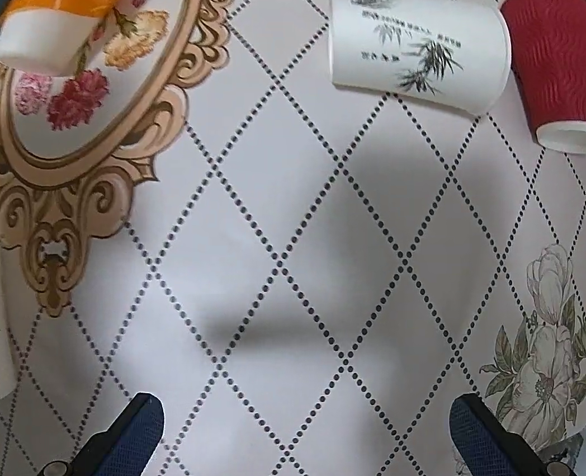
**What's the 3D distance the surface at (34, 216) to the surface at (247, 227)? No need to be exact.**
157 millimetres

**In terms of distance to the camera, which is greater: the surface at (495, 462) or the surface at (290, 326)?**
the surface at (290, 326)

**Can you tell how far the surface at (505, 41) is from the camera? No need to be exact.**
145 millimetres

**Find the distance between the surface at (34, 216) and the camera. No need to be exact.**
194 millimetres

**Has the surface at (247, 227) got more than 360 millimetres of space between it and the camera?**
no

